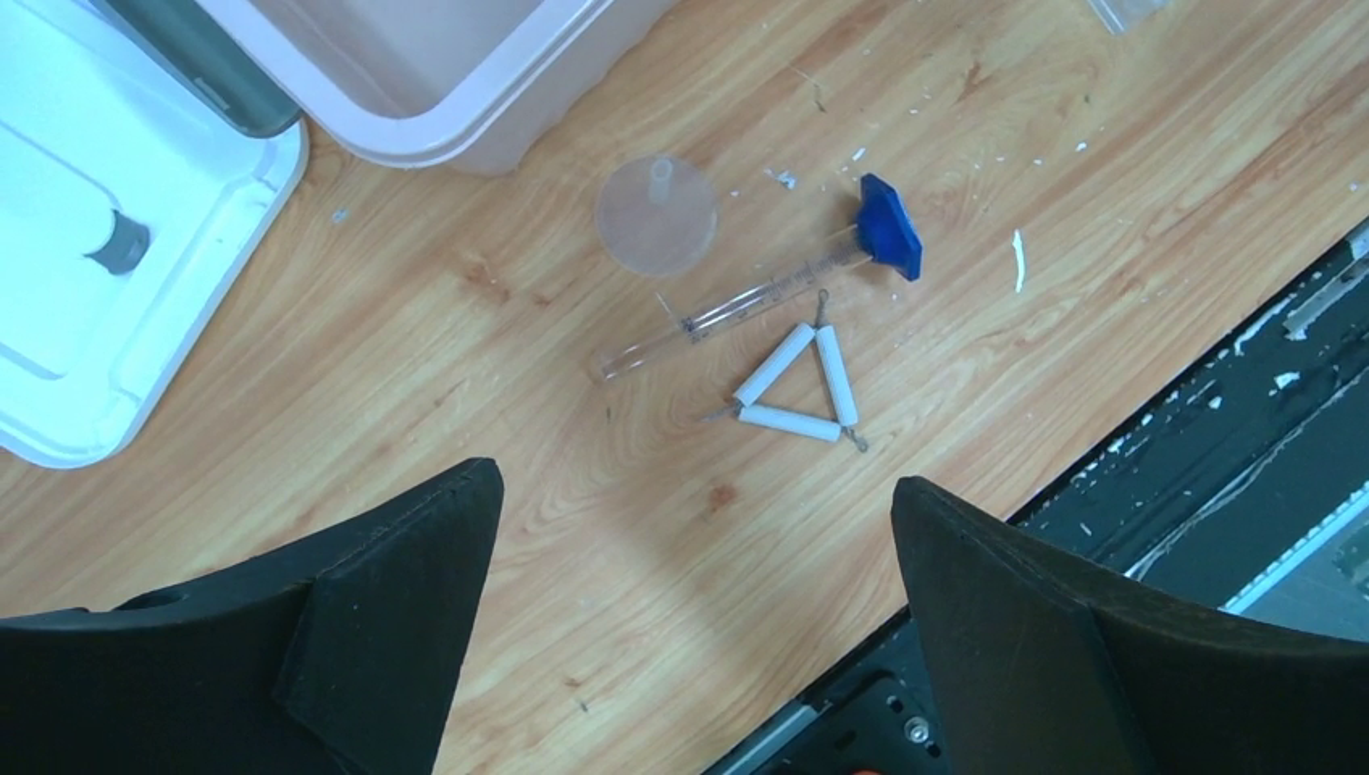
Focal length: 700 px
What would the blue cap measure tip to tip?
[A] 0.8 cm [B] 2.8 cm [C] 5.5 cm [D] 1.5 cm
[C] 5.5 cm
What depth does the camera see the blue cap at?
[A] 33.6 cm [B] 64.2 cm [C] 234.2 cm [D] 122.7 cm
[A] 33.6 cm
